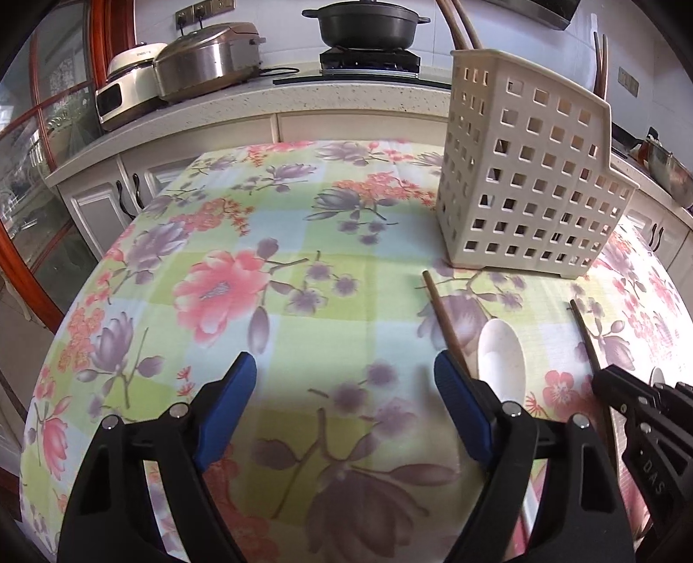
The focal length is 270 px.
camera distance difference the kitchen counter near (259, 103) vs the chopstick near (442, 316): 166 millimeters.
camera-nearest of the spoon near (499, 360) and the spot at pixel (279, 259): The spoon near (499, 360).
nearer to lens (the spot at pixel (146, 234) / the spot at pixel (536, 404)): The spot at pixel (536, 404).
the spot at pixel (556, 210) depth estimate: 135 millimeters.
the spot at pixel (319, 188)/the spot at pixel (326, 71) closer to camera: The spot at pixel (319, 188).
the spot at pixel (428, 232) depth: 216 millimeters.
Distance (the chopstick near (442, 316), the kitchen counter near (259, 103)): 380 millimeters.
